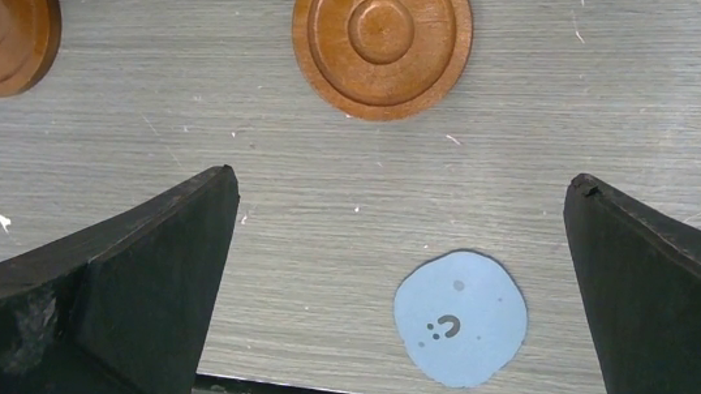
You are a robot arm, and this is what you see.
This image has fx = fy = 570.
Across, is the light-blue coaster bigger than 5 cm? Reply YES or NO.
YES
